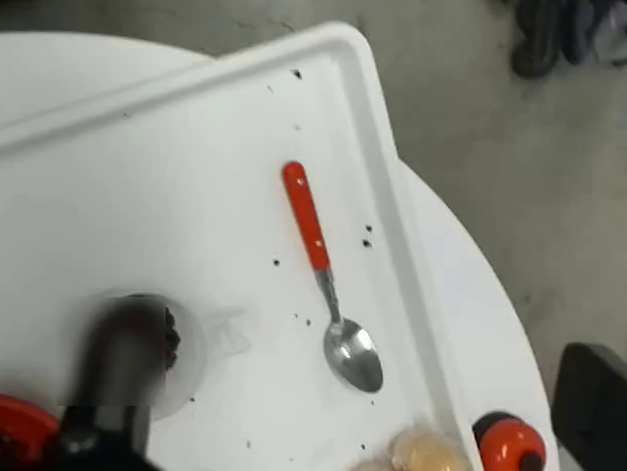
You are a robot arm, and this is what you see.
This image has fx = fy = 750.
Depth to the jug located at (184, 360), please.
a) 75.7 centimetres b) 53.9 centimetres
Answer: b
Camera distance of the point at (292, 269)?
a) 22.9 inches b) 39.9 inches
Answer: a
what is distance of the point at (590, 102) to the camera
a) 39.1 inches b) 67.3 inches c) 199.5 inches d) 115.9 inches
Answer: b
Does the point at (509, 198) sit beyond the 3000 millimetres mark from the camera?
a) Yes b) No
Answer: b
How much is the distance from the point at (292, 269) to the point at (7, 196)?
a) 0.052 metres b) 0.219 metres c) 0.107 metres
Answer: b
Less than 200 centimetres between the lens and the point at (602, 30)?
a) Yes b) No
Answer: a
